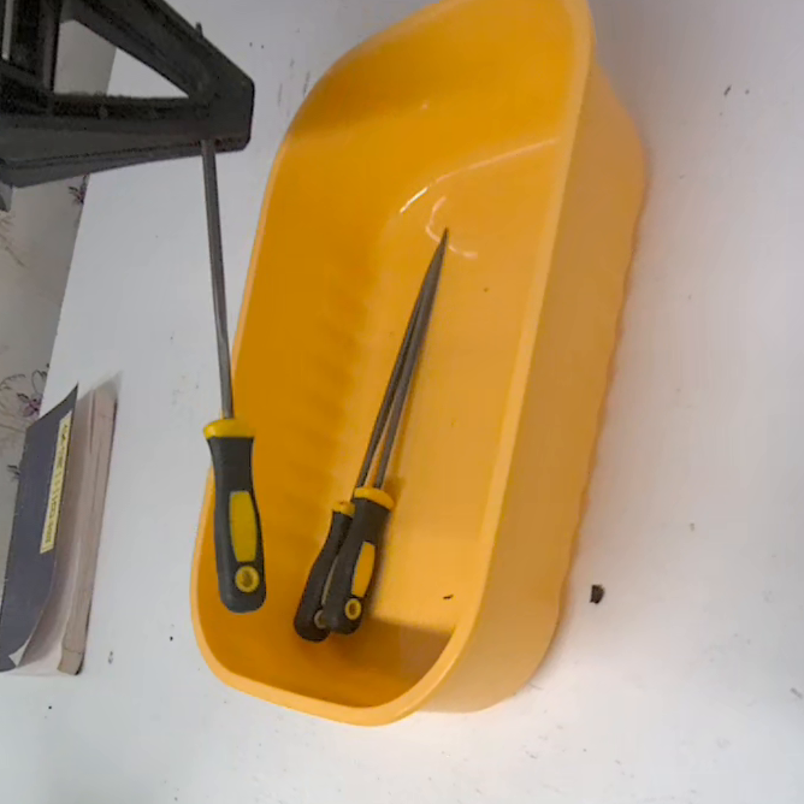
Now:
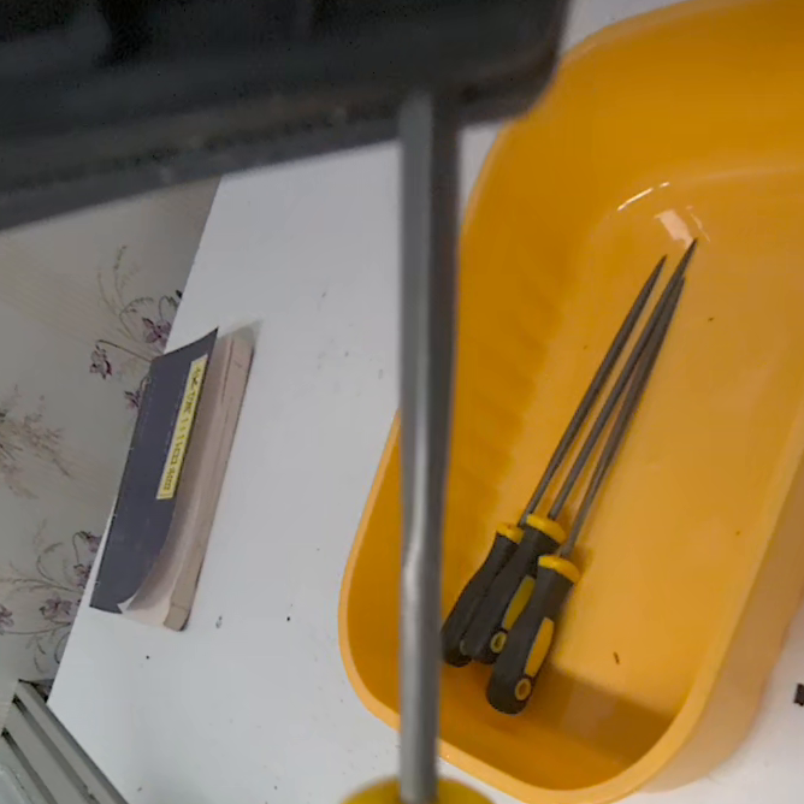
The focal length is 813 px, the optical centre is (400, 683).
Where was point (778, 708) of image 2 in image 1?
[578, 610]
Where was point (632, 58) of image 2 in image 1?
[378, 71]
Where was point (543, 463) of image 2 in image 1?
[366, 443]
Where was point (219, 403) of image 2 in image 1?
[88, 454]
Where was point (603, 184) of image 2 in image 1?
[384, 192]
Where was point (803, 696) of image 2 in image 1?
[597, 595]
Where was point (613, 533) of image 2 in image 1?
[430, 491]
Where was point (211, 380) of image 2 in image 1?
[78, 434]
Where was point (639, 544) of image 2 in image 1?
[452, 495]
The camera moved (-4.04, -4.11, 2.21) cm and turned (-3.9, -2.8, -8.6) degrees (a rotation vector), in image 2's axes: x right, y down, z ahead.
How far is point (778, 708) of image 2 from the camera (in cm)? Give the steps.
In image 1: (578, 610)
Lens distortion: small
Without the rotation = (578, 610) rotated by (3.9, 2.8, 8.6) degrees = (635, 584)
Disparity in x = 635 - 778 = -143 px
Pixels from centre = 635 - 400 = 235 px
Depth = (focal length × move right - pixels from centre × move ahead) / disparity = (813 × (-4.04) - 235 × 2.21) / (-143) = (-3284.52 - 519.35) / (-143) = -3803.87 / (-143) = 26.6 cm
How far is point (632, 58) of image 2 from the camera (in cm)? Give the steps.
In image 1: (378, 71)
Lens distortion: small, but non-square pixels can throw off triangulation
Depth by eye ≈ 29.6 cm
